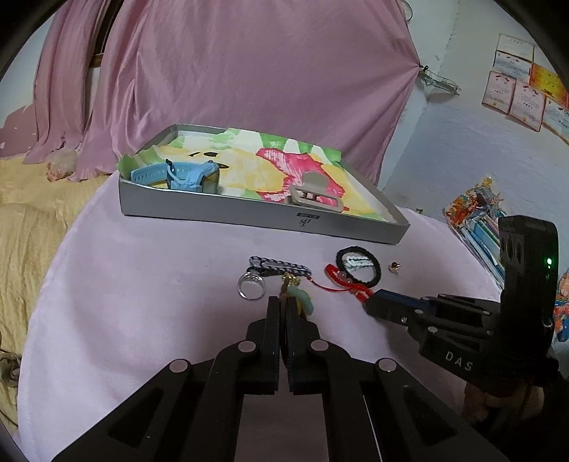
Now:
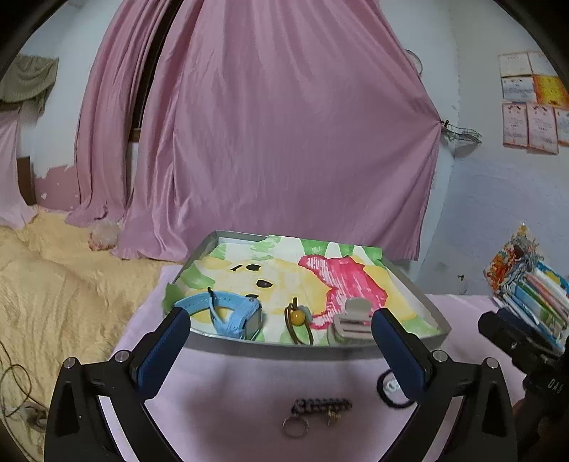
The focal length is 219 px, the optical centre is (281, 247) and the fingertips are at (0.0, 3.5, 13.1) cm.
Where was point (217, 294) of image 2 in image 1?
[175, 165]
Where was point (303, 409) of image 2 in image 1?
[260, 265]
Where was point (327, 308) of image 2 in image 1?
[283, 189]
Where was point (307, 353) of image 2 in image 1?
[264, 211]
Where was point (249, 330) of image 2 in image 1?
[206, 188]
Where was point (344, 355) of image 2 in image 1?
[300, 221]
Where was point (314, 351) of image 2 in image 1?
[271, 207]
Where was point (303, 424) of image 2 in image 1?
[260, 285]
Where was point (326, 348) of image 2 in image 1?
[283, 206]
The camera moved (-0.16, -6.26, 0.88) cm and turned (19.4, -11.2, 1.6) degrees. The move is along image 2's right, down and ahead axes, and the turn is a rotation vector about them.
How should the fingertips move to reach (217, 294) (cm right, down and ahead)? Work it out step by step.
In image 1: (175, 165)
Lens distortion: too large to triangulate
Estimated depth ≈ 23.7 cm
Right of the camera ≈ -7.2 cm
Down from the camera ≈ 5.3 cm
From the fingertips = (right, down, depth) - fingertips = (-7.2, 5.3, 23.7) - (0.0, 3.5, 13.1) = (-7.2, 1.8, 10.6) cm
Is that point where the fingertips would close? no
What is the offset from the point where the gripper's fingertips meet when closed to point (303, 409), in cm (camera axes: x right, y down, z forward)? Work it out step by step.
In image 1: (260, 265)
Lens distortion: too large to triangulate
Estimated depth ≈ 14.2 cm
Right of the camera ≈ 1.8 cm
Down from the camera ≈ 13.2 cm
From the fingertips = (right, down, depth) - fingertips = (1.8, 13.2, 14.2) - (0.0, 3.5, 13.1) = (1.8, 9.7, 1.1) cm
Is that point where the fingertips would close? no
